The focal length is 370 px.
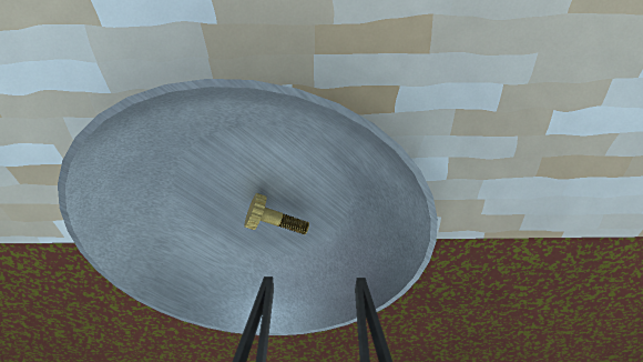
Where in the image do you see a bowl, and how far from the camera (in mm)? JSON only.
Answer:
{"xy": [200, 184], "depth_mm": 201}

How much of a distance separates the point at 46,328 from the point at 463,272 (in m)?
0.339

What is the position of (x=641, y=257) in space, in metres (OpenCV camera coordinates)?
(0.209, 0.050, 0.242)

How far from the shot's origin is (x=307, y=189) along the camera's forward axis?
202 millimetres

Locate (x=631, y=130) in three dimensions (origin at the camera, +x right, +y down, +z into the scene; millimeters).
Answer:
(151, -25, 179)

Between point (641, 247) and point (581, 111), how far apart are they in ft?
0.416

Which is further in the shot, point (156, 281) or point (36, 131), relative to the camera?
point (156, 281)

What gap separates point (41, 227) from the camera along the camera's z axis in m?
0.232

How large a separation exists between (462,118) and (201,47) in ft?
0.403

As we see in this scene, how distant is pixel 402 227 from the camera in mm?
192

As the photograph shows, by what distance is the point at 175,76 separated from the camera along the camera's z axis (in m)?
0.165

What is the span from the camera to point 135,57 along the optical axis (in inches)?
6.28

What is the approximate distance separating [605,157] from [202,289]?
9.41 inches

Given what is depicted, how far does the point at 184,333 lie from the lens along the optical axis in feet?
1.041

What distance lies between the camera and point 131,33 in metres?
0.153

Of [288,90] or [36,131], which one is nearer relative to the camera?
[288,90]

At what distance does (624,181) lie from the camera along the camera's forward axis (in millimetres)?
200

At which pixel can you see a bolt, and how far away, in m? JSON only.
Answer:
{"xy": [272, 217], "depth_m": 0.199}
